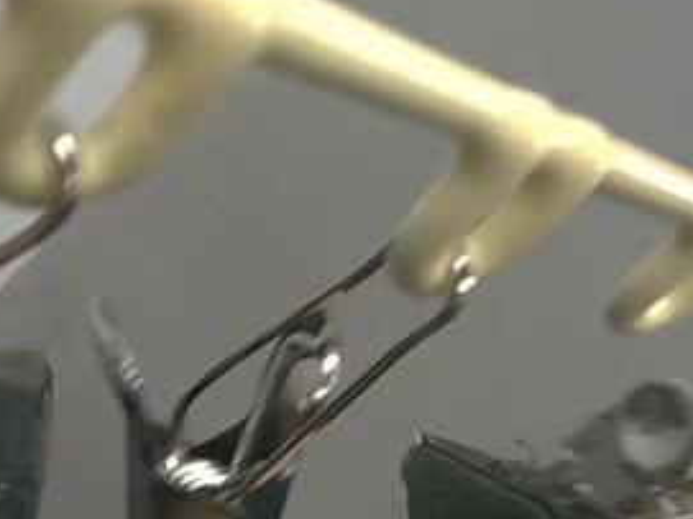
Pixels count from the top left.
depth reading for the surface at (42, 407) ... 6.7 centimetres
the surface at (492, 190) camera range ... 8.2 centimetres
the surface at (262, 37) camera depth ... 6.0 centimetres
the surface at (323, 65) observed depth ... 6.6 centimetres
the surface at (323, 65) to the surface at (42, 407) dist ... 3.0 centimetres
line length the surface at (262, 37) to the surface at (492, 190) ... 2.8 centimetres
